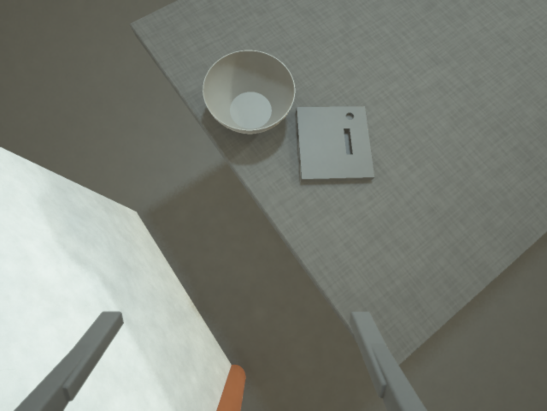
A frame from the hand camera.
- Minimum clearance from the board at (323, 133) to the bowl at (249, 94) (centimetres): 2.6
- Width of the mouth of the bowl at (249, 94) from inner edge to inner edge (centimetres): 13.6
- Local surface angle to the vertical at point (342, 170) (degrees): 90
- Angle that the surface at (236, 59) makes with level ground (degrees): 73
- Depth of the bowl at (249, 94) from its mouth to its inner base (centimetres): 5.5
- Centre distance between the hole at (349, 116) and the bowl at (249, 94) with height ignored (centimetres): 16.8
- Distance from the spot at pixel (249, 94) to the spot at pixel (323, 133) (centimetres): 14.6
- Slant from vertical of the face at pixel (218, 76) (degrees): 25
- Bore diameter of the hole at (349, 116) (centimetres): 1.4
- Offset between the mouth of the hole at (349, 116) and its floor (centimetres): 0.6
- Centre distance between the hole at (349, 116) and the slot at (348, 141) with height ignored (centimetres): 4.7
